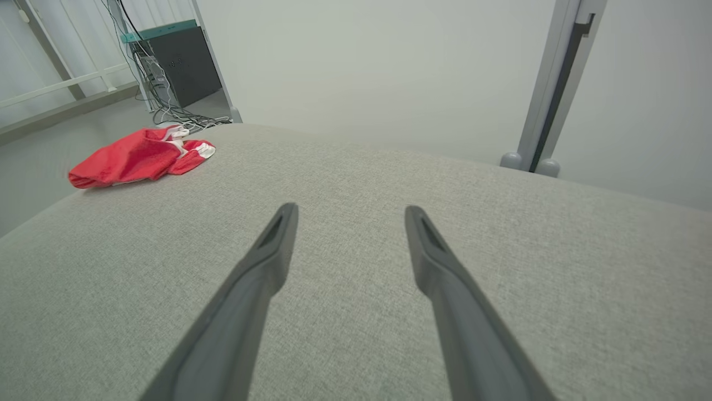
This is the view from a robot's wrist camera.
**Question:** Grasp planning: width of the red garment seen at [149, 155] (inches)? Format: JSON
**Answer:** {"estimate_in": 2.7}

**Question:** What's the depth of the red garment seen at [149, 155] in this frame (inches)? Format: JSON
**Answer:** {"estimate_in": 15.1}

